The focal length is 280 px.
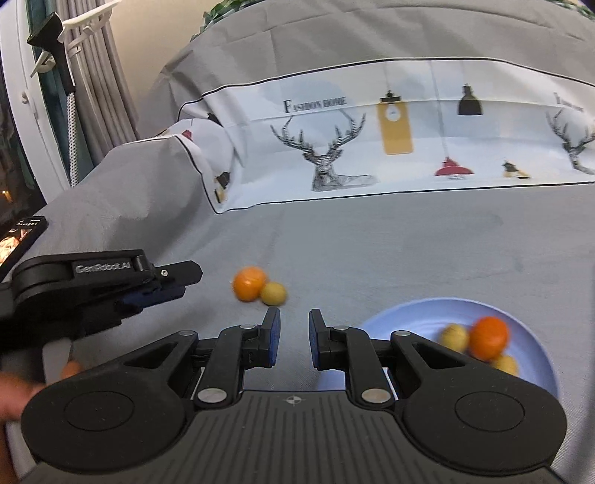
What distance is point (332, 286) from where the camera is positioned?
31.2 cm

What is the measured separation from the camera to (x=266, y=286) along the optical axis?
11.96 inches

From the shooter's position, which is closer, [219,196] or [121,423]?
[121,423]

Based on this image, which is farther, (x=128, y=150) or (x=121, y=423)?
(x=128, y=150)

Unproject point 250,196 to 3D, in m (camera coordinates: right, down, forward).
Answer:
(-0.089, -0.108, 0.550)

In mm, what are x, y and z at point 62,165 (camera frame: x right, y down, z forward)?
(-775, -282, 654)

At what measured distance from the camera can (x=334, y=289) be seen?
307mm

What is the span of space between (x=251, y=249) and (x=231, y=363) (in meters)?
0.33

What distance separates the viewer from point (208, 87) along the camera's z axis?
523 mm

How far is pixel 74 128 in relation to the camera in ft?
1.69

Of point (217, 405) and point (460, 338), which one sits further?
point (460, 338)

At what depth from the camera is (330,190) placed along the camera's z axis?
49.9 centimetres

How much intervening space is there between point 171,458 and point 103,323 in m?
0.20

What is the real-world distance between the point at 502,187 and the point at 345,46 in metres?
0.41

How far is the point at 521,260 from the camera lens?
0.26m

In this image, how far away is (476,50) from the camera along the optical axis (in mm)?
360

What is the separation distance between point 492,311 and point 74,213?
1.513 feet

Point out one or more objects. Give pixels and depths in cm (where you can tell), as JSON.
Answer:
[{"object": "blue plate", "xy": [409, 316], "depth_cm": 23.1}, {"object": "phone", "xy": [18, 238]}, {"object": "yellow fruit", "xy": [273, 293], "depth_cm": 29.7}]
